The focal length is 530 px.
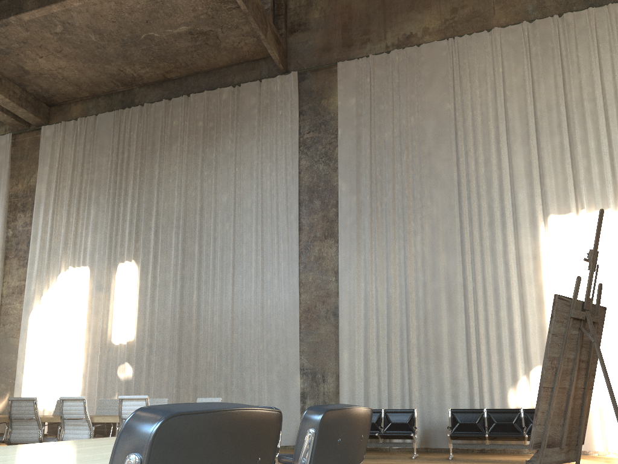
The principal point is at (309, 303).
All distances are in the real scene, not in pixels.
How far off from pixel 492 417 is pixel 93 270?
10.1m

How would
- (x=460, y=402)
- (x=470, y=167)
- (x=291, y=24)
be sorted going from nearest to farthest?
1. (x=460, y=402)
2. (x=470, y=167)
3. (x=291, y=24)

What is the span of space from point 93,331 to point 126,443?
1316cm

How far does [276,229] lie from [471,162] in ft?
14.4

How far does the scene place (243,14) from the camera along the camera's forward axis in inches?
460

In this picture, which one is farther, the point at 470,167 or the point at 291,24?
the point at 291,24

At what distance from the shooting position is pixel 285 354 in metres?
11.4

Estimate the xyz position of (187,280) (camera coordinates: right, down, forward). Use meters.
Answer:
(-2.86, -0.56, 12.52)

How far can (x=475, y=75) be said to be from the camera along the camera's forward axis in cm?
1113

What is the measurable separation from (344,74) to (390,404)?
746 cm

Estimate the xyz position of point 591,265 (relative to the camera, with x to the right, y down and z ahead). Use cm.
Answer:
(179, -24, 337)

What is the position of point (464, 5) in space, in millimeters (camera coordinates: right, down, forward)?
(3426, -6576, 11691)

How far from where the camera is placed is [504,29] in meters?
11.1

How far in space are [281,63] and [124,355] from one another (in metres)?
7.87

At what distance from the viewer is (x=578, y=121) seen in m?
10.3

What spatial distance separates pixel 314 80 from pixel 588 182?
21.3ft

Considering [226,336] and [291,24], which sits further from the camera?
[291,24]

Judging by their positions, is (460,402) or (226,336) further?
(226,336)

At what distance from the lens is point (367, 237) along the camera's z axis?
1123 centimetres

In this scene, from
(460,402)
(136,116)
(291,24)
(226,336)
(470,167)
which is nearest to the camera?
(460,402)

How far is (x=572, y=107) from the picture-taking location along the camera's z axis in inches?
407

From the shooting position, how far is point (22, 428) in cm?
699

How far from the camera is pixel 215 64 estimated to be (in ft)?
43.9
